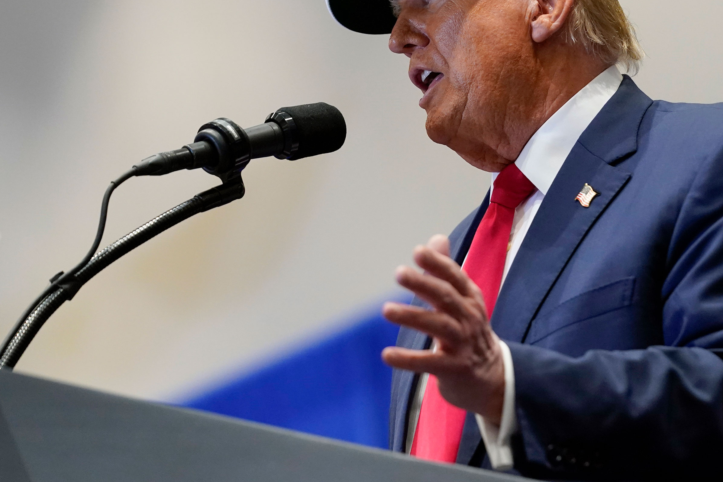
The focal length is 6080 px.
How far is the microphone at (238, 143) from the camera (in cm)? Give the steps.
Edges: (132, 167), (345, 131)
True span across the line of sight ≈ 21.1 cm
Apparent span = √((345 - 132)² + (167 - 131)²) = 216 px
Depth = focal length · true span / apparent span = 6080 · 21.1 / 216 = 593.9 cm
